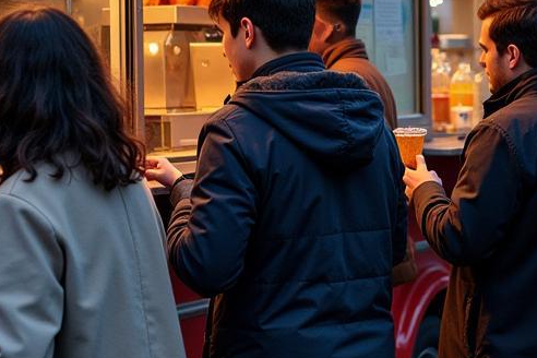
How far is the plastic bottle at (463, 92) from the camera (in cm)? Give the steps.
Edges: (460, 62), (465, 133)
Physical span ≈ 38.3 cm
Span in the image = √((465 − 460)² + (133 − 62)²) = 71 px
Focal length ≈ 1480 px
Depth = focal length × physical span / span in the image = 1480 × 38.3 / 71 = 798.4 cm
